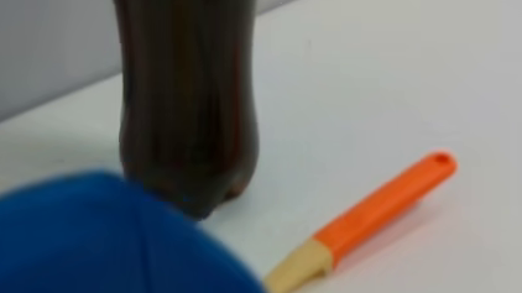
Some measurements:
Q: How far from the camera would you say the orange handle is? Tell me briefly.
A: That's 30.6 centimeters.
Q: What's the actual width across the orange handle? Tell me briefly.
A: 1.3 centimeters or so.
